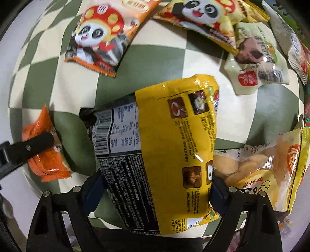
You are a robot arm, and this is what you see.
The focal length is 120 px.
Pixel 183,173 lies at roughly 2.9 inches from the camera.
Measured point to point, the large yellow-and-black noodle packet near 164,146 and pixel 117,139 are 1.3 inches apart.
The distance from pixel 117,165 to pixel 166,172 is 1.4 inches.
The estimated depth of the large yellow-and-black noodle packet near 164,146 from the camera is 3.0 inches.
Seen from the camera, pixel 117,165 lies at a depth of 3.2 inches.
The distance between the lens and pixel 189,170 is 2.9 inches.
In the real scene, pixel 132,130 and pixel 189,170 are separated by 1.9 inches, point to point.
